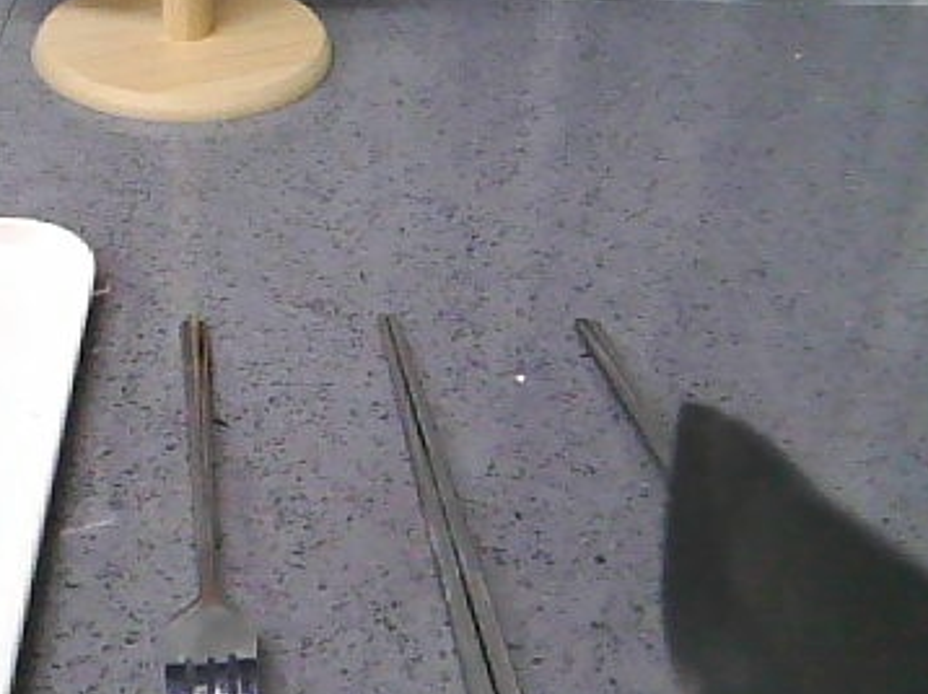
Measure the gap from the fingertips to the silver fork seen at (211, 643). (Unit: meters) A rough figure will do. Answer: About 0.25 metres.
